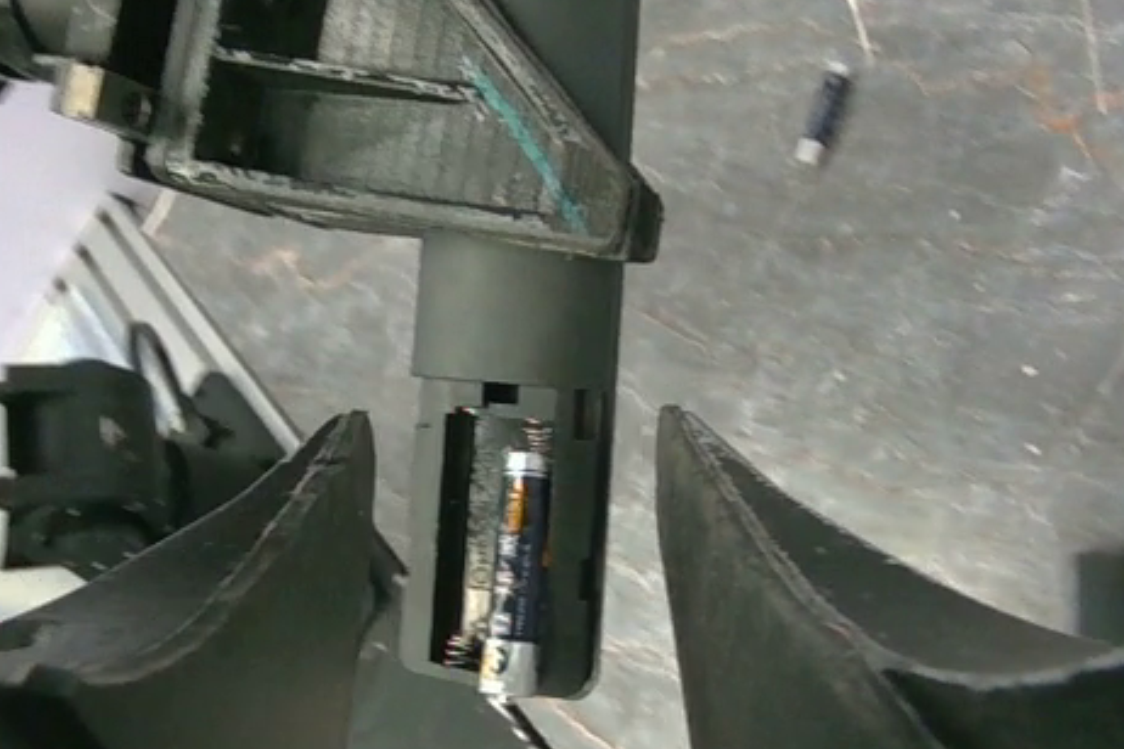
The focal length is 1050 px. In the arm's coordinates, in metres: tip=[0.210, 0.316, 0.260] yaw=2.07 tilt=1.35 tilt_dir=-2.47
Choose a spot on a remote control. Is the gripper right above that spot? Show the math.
Remote control: at (514, 310)
Where the gripper would land: (983, 616)
Offset right in the picture: about -0.019 m
Offset up in the picture: about 0.033 m
Picture right, in the arm's axes = (cos(yaw), sin(yaw)) = (cos(2.07), sin(2.07)) = (-0.479, 0.878)
Picture up, in the arm's axes = (-sin(yaw), cos(yaw)) = (-0.878, -0.479)
Move = offset right * picture right + offset up * picture up = -0.019 * (-0.479, 0.878) + 0.033 * (-0.878, -0.479) = (-0.020, -0.032) m
New position = tip + move = (0.210, 0.316) + (-0.020, -0.032) = (0.190, 0.284) m
Distance to move = sqrt((-0.020)^2 + (-0.032)^2) = 0.038 m
Lined up (within 0.02 m)? 0.038 >= 0.02, so no
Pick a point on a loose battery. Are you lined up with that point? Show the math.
Loose battery: at (821, 115)
Where the gripper would land: (983, 616)
Offset right in the picture: about -0.026 m
Offset up in the picture: about 0.191 m
Picture right, in the arm's axes = (cos(yaw), sin(yaw)) = (cos(2.07), sin(2.07)) = (-0.479, 0.878)
Picture up, in the arm's axes = (-sin(yaw), cos(yaw)) = (-0.878, -0.479)
Move = offset right * picture right + offset up * picture up = -0.026 * (-0.479, 0.878) + 0.191 * (-0.878, -0.479) = (-0.155, -0.114) m
New position = tip + move = (0.210, 0.316) + (-0.155, -0.114) = (0.055, 0.202) m
Distance to move = sqrt((-0.155)^2 + (-0.114)^2) = 0.192 m
Lined up (within 0.02 m)? 0.192 >= 0.02, so no
